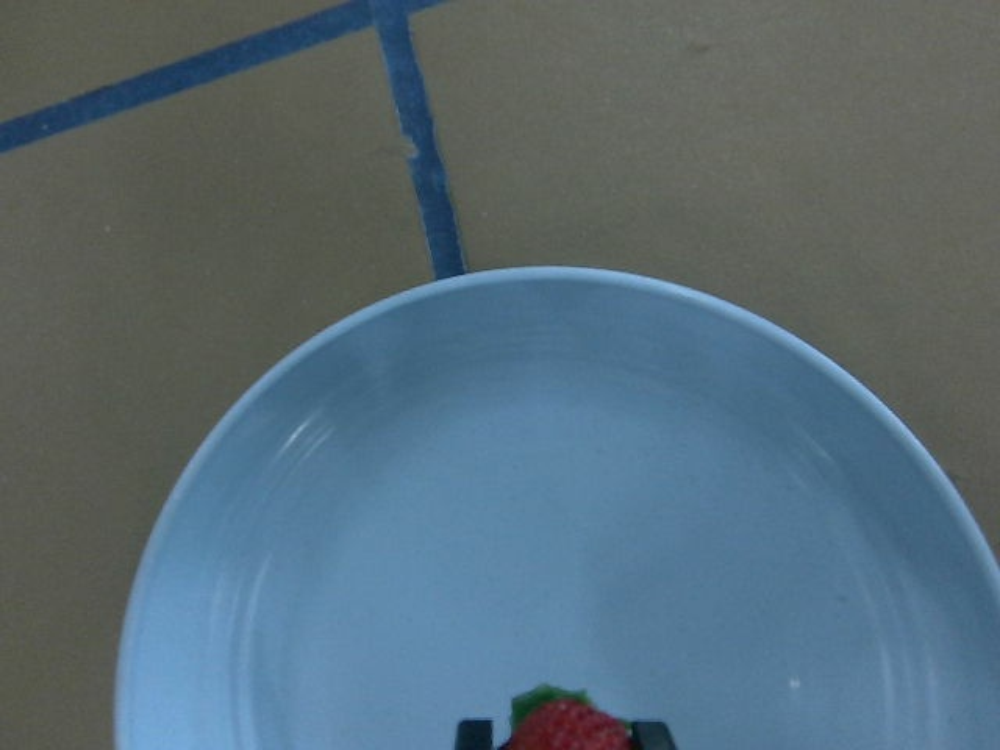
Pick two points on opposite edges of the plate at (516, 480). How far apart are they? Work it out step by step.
Actual size ≈ 18.5 cm
Edges: (164, 508), (964, 508)
Apparent size = 964 - 164 = 800 px
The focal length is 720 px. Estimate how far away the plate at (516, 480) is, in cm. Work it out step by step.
Distance = focal length · actual size / apparent size = 720 · 18.5 / 800 = 16.6 cm
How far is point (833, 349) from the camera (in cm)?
17.9
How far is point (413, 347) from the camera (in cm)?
17.9
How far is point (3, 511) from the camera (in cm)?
21.1
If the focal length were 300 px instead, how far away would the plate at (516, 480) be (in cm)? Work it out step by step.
Distance = focal length · actual size / apparent size = 300 · 18.5 / 800 = 6.9 cm
